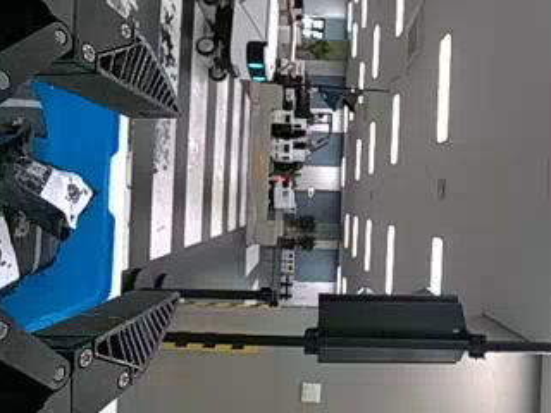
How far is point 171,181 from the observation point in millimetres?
3070

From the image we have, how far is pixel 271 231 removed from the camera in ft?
25.11

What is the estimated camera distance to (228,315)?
2976 millimetres

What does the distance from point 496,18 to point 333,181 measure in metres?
10.16

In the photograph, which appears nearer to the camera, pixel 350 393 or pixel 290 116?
pixel 350 393

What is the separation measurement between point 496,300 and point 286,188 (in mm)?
7368

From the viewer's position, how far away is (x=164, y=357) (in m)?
2.56

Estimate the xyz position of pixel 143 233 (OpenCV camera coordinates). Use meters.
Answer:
(-0.889, 0.182, 2.622)

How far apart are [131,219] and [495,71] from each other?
10.591 feet

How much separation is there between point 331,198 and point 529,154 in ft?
35.28

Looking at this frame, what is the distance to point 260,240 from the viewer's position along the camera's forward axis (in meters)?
7.57

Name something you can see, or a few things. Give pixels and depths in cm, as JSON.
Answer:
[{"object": "black packet", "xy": [28, 176], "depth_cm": 38.3}]

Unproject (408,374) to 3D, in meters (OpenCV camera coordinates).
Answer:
(0.893, 1.127, 2.417)

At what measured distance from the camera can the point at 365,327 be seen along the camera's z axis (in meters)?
1.75

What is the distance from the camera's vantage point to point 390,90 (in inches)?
276.13

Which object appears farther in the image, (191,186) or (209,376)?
(191,186)

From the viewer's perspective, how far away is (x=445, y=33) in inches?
174.96

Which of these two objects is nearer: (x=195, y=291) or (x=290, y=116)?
(x=195, y=291)
